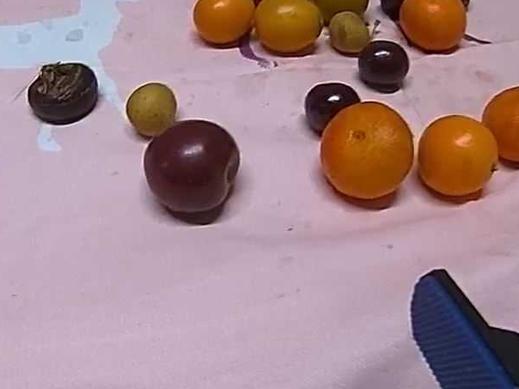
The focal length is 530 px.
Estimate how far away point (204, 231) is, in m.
0.223
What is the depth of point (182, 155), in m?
0.215
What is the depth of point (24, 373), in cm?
16.9
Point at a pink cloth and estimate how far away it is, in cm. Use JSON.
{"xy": [47, 252], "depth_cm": 21.6}
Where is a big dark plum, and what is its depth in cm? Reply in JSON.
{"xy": [192, 168], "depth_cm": 21.3}
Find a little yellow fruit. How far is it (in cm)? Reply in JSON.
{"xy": [150, 108], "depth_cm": 25.8}
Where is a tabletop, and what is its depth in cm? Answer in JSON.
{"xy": [167, 338], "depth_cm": 17.9}
